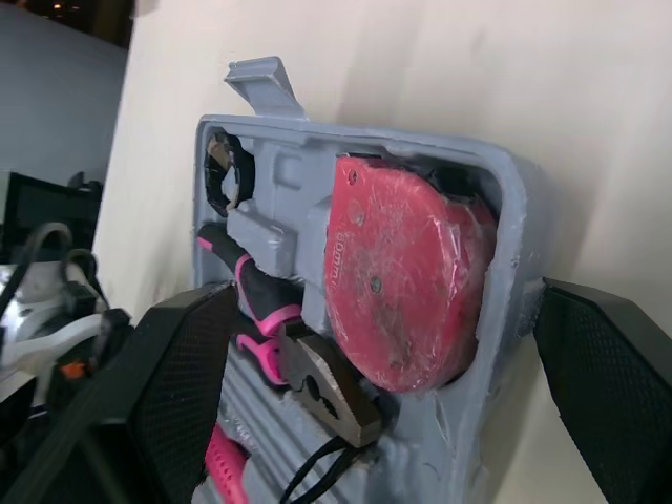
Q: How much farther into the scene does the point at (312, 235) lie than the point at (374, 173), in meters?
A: about 0.035 m
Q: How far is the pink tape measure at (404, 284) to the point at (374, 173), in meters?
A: about 0.029 m
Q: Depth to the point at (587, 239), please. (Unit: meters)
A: about 0.099 m
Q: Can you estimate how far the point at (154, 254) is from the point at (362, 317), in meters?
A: about 0.330 m
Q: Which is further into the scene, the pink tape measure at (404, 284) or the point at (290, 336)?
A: the point at (290, 336)
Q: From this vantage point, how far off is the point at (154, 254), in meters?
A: about 0.387 m
